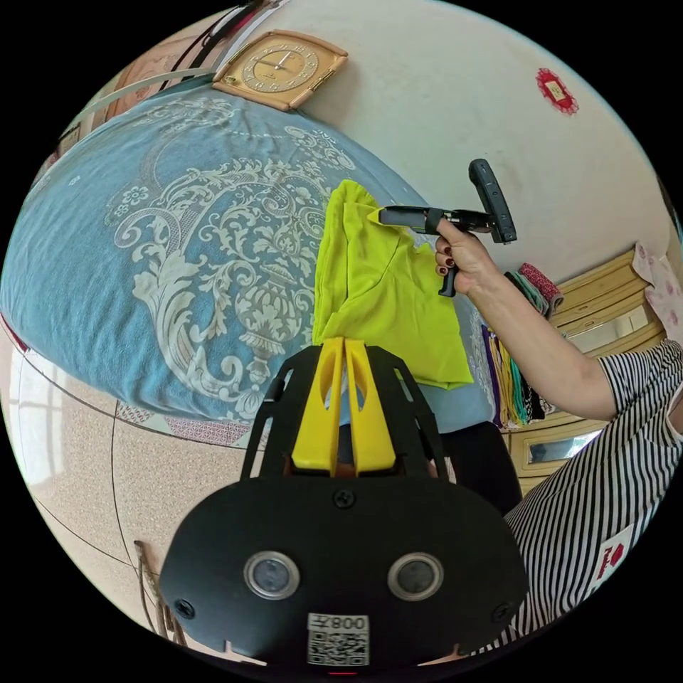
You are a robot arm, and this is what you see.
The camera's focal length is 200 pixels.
Is it pixel [283, 196] or pixel [215, 366] that's farther from the camera?
=> pixel [283, 196]
Order pixel [287, 341] and pixel [181, 352] by distance to the camera: which is closest?
=> pixel [181, 352]
What's the z-distance of pixel [461, 205] from the camera (mm)? No need to be exact.
=> 1053 mm
i need the depth for pixel [388, 172]
(Unit: mm) No need to be exact.
=> 817 mm
Give the depth of pixel [287, 242] relative to the camera. (Unit: mm) No need to be exact.
=> 322 mm
